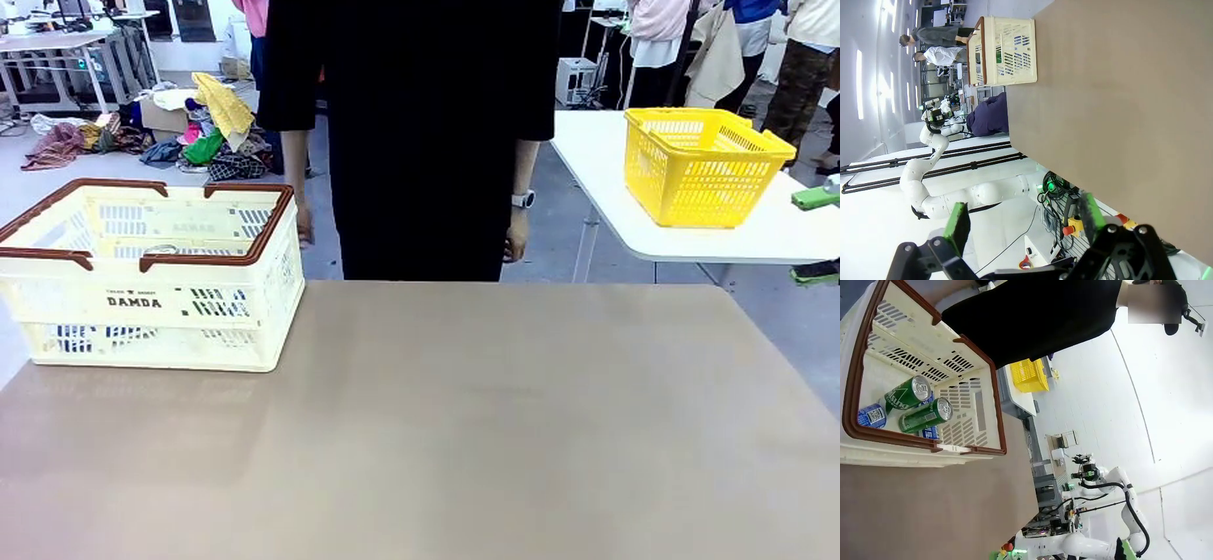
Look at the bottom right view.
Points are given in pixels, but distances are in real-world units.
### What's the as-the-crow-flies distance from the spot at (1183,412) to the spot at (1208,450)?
2.8 feet.

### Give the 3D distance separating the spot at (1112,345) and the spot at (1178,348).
4.4 feet.

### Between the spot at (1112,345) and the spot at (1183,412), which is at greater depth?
The spot at (1112,345).

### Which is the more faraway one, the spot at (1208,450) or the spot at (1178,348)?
The spot at (1178,348).

